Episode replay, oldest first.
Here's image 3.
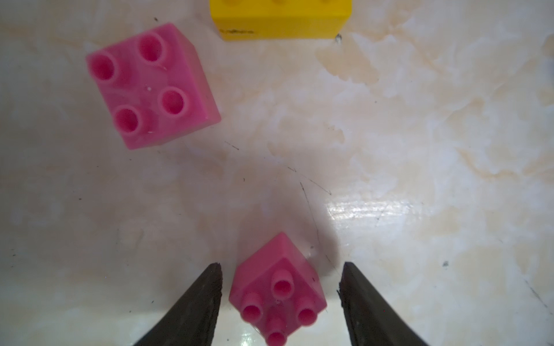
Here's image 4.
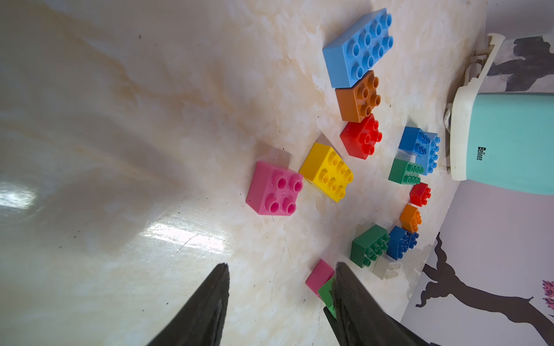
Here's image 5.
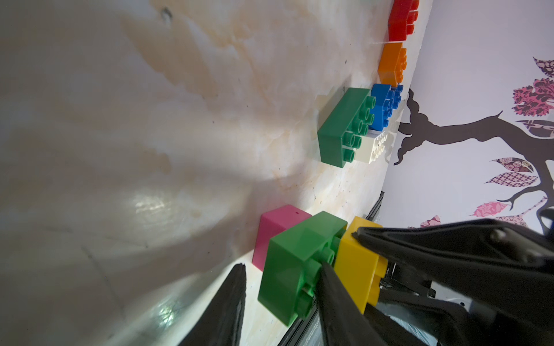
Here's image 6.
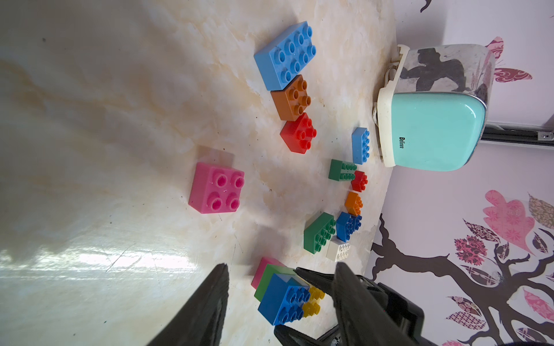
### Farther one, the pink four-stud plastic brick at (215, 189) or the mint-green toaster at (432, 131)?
the mint-green toaster

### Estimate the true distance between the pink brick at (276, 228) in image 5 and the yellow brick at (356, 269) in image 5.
approx. 44 millimeters

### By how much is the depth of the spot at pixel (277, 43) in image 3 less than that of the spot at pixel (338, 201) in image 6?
296 millimeters

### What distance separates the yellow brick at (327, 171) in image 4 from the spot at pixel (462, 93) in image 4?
approx. 355 millimeters

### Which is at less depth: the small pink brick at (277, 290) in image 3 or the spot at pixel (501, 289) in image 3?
the small pink brick at (277, 290) in image 3

